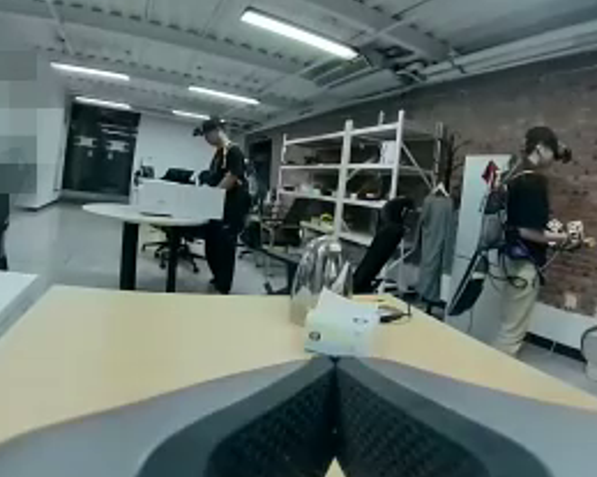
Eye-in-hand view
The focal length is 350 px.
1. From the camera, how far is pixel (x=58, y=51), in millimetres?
4326 millimetres, roughly.
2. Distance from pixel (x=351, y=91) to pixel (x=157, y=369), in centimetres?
It comes to 486 centimetres.
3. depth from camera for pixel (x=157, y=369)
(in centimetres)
Estimated at 55 centimetres.
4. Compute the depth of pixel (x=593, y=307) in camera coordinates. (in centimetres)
I'd estimate 220 centimetres.
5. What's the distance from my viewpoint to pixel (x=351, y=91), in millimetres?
I'd say 4691 millimetres.
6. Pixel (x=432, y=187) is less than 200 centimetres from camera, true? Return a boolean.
False
